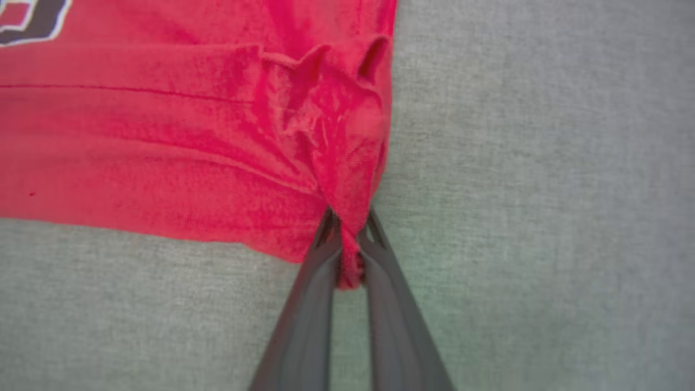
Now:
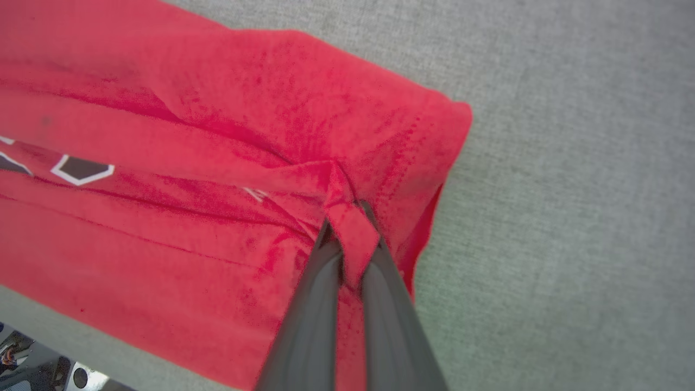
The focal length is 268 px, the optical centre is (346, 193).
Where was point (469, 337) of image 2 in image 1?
[506, 327]
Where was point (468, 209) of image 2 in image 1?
[481, 200]
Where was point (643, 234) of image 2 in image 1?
[637, 192]
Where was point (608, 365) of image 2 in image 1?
[633, 321]
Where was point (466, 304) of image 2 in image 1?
[497, 296]
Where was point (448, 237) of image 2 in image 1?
[467, 231]
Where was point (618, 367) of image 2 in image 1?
[641, 322]
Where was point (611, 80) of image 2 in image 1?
[581, 55]
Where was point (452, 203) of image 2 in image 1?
[465, 197]
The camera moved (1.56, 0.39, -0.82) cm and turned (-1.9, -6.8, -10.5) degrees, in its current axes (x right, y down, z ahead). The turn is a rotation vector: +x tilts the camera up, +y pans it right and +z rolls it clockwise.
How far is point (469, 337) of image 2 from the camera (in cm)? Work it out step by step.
Same point in image 1: (506, 327)
Lens distortion: small
Without the rotation = (506, 327) rotated by (1.9, 6.8, 10.5) degrees = (520, 357)
Shift in x = 520 - 469 = 51 px
Pixels from centre = 520 - 346 = 174 px
Depth = (focal length * move right - pixels from centre * move ahead) / shift = (268 * 1.56 - 174 * (-0.82)) / 51 = (418.08 - (-142.68)) / 51 = 560.76 / 51 = 11.0 cm
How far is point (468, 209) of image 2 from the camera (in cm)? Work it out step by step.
Same point in image 1: (481, 200)
Lens distortion: small
Without the rotation = (481, 200) rotated by (1.9, 6.8, 10.5) degrees = (520, 221)
Shift in x = 520 - 468 = 52 px
Pixels from centre = 520 - 346 = 174 px
Depth = (focal length * move right - pixels from centre * move ahead) / shift = (268 * 1.56 - 174 * (-0.82)) / 52 = (418.08 - (-142.68)) / 52 = 560.76 / 52 = 10.8 cm
